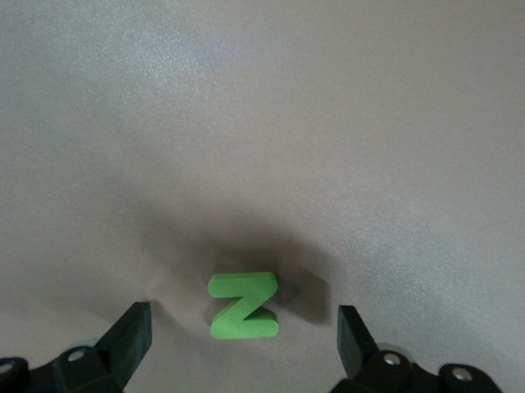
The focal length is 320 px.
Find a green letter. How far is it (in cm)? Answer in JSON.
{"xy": [239, 321], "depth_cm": 14.7}
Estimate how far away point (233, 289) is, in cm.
14.5
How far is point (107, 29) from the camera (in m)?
0.131
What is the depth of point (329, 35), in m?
0.137
